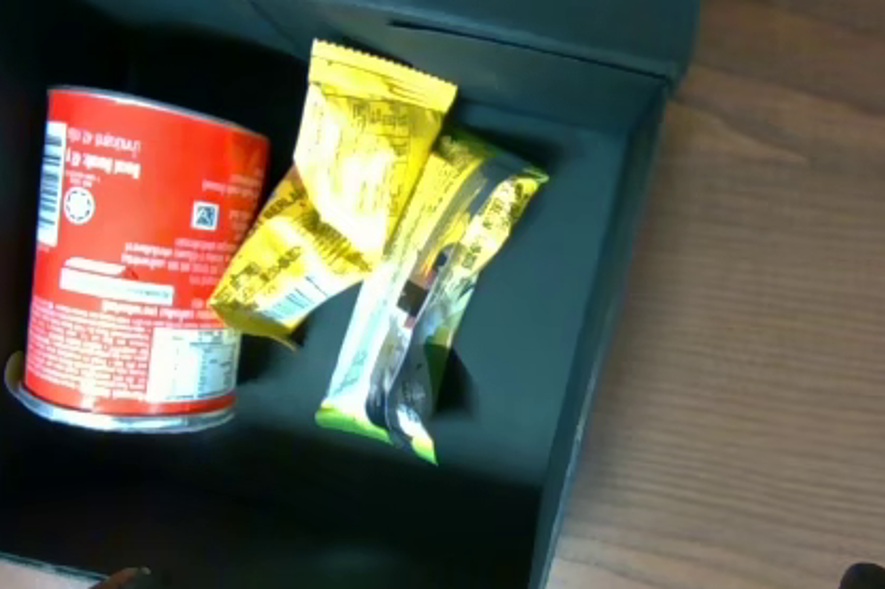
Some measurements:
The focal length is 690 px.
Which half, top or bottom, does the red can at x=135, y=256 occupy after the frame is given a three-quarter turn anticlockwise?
top

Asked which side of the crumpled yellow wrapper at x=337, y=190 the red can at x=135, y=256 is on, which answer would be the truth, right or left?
left

